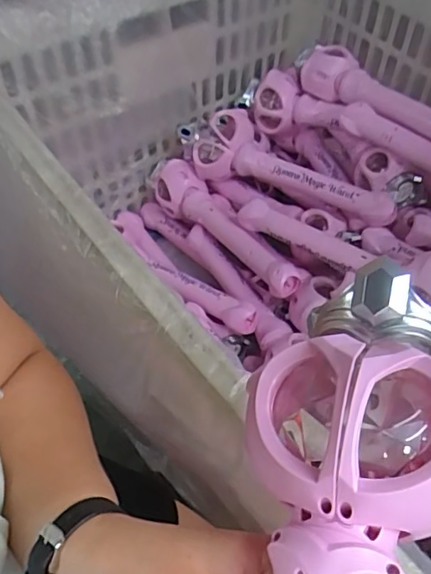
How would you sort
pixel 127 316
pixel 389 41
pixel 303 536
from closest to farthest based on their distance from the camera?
pixel 303 536 < pixel 127 316 < pixel 389 41

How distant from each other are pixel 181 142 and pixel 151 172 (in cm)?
7.7

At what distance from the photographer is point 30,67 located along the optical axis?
0.697 meters

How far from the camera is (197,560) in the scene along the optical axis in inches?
8.05

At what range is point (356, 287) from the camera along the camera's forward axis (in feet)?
0.746

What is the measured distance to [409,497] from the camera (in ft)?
0.601

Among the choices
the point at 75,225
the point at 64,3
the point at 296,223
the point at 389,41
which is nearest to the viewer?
the point at 75,225

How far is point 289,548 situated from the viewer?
19.0 centimetres

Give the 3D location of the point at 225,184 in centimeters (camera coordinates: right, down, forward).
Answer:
(1.7, -17.0, 91.9)

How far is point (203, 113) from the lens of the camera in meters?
0.915

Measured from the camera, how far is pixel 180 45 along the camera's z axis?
2.622 feet

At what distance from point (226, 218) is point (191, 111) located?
18.7 centimetres

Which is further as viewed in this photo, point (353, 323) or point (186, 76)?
point (186, 76)

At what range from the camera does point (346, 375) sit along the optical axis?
0.198 metres

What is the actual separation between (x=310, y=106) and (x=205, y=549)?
0.786m

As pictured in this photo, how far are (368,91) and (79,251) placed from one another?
564mm

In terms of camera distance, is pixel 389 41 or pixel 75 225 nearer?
pixel 75 225

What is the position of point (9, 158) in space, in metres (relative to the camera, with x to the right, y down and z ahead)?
(-0.190, -0.118, 0.515)

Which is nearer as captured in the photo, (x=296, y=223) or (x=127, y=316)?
(x=127, y=316)

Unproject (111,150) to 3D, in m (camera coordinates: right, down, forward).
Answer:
(-0.162, -0.212, 0.871)

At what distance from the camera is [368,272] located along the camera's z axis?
0.737ft

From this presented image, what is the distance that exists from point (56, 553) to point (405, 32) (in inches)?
33.85

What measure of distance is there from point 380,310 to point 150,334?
0.716ft
